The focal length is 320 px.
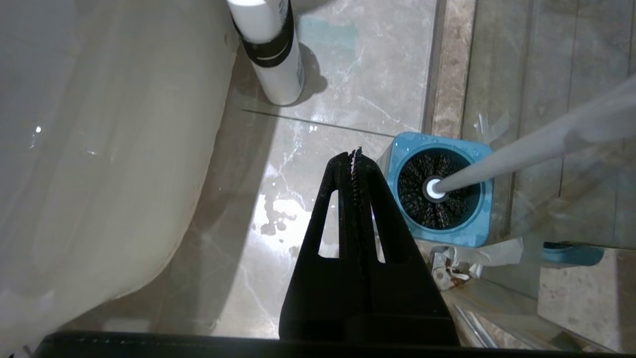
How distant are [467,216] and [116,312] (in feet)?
1.671

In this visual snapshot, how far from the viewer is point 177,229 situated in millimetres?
462

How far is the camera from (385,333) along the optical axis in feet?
0.220

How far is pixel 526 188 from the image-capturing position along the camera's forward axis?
46.4 cm

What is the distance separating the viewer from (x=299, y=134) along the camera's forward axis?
507mm

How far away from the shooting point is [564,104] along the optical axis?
478 mm

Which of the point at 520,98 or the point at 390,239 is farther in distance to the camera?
the point at 520,98

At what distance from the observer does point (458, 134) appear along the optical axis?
452 millimetres

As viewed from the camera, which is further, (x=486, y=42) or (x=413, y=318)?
(x=486, y=42)

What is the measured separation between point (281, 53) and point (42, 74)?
0.230m

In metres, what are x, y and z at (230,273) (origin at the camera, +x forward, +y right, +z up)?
(0.478, -0.135, -0.143)

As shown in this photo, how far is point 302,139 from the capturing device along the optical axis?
0.506 metres

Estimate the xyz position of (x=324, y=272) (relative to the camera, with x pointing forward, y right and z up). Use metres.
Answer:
(0.081, 0.001, -0.024)

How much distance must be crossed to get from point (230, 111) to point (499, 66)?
422 millimetres

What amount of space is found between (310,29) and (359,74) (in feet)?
0.373

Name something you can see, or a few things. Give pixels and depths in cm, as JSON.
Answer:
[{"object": "white cleaner bottle", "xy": [278, 65], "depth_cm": 39.2}, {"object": "toilet brush", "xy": [541, 144], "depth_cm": 15.9}]

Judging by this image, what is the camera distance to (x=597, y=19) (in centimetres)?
49.1

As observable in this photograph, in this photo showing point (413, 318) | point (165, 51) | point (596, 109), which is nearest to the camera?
point (413, 318)
